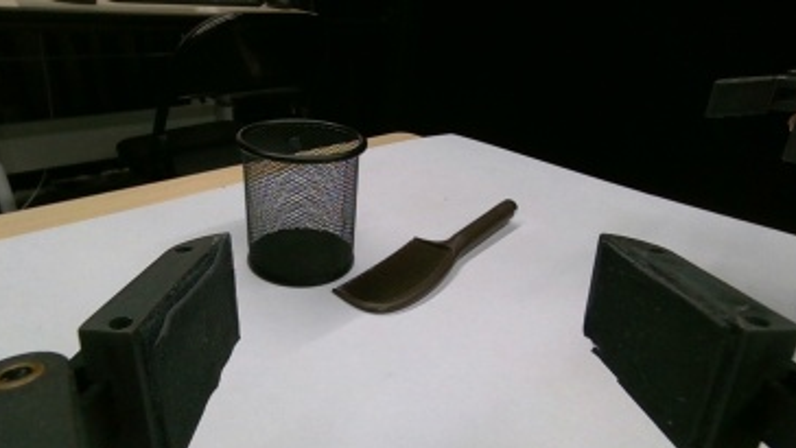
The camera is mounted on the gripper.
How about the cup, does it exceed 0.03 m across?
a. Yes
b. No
a
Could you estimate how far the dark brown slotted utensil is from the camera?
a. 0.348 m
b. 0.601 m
a
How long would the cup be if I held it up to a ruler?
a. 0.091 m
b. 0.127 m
b
